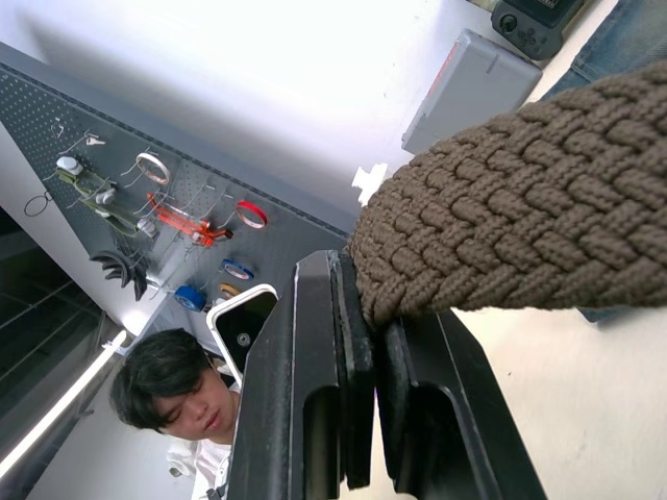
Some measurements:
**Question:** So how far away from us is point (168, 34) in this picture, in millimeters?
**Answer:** 861 mm.

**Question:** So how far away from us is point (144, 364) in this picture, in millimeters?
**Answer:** 859 mm.

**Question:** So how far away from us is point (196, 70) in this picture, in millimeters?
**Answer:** 906 mm.

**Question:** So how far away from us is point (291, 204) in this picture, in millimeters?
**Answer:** 1017 mm.

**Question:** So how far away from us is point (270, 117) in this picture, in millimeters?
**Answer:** 940 mm.

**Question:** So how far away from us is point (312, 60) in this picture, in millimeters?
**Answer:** 796 mm.

